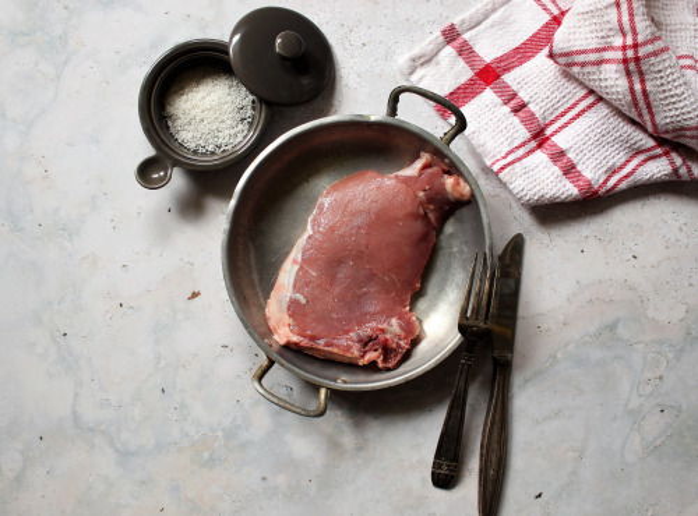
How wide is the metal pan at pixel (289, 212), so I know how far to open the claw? Around 22.0 cm.
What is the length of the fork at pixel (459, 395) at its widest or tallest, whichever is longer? Around 19.0 cm.
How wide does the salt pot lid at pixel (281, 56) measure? Around 8.7 cm.
